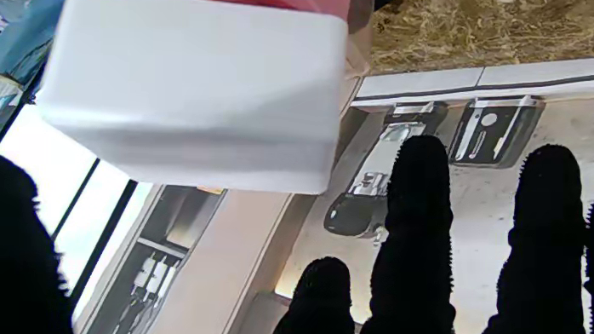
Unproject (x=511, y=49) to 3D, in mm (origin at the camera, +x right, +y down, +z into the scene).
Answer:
(249, -136, 504)

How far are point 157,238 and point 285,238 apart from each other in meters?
0.417

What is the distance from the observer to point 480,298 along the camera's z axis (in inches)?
16.49

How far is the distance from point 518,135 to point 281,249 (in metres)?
0.363

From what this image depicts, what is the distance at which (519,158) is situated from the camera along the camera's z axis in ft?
1.575

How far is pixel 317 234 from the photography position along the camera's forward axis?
0.638 m

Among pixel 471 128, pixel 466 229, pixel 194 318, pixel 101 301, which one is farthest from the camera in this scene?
pixel 101 301

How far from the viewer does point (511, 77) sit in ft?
1.775

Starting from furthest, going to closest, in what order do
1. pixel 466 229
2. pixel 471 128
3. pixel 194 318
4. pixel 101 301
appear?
pixel 101 301
pixel 194 318
pixel 471 128
pixel 466 229

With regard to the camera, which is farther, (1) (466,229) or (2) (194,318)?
(2) (194,318)

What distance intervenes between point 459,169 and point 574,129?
0.135m

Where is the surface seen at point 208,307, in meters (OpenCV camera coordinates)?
(-0.128, 0.210, 0.742)

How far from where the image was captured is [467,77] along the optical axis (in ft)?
1.928

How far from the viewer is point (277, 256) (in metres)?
0.679

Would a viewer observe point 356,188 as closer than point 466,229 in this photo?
No

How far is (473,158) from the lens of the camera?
526mm

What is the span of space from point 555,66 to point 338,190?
12.91 inches

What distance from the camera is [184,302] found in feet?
2.631

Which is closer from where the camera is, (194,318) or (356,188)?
(356,188)

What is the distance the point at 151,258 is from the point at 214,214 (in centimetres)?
18.1

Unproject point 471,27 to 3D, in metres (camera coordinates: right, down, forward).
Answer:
(0.197, -0.158, 0.497)

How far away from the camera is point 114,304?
0.975m

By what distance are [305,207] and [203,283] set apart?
22.5cm
